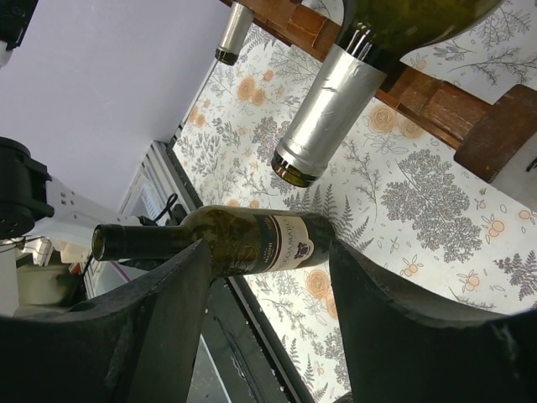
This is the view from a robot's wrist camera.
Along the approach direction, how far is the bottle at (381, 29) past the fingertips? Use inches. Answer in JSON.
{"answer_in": 2.1}
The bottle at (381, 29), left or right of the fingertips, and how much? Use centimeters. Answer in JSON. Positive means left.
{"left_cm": -4.5}
